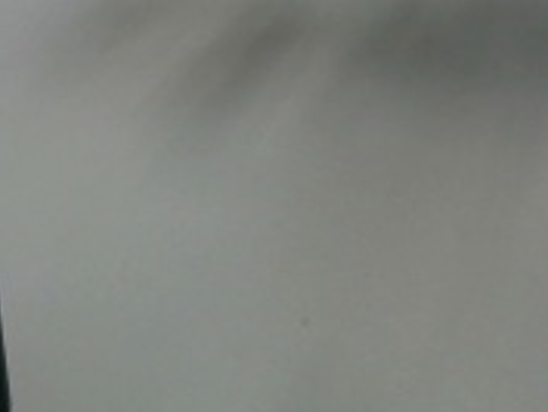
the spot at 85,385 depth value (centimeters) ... 22
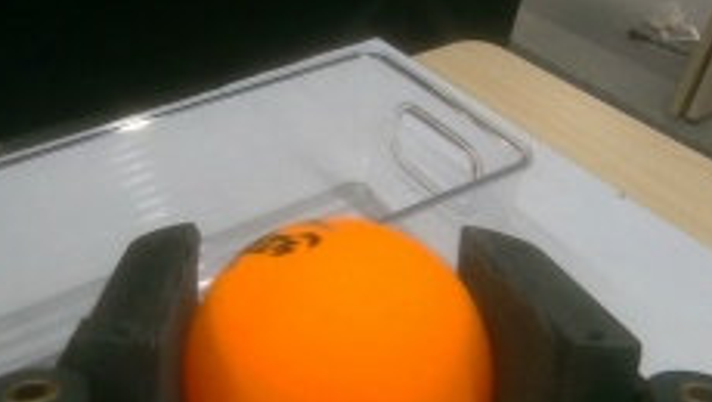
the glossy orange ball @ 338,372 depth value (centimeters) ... 7
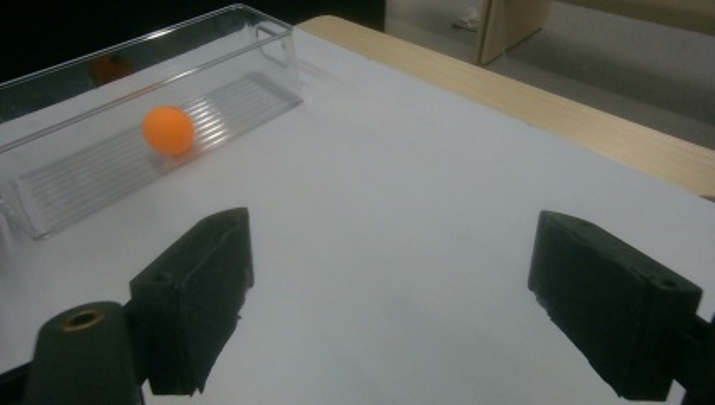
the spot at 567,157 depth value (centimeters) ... 30
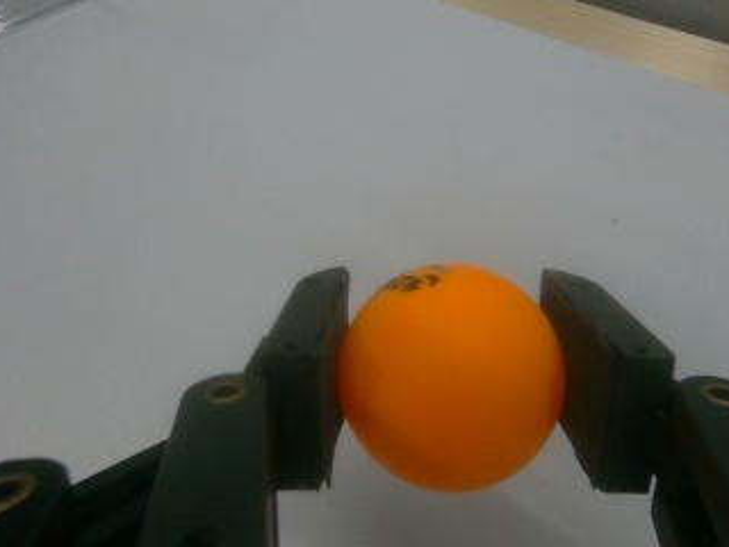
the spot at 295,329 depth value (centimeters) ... 8
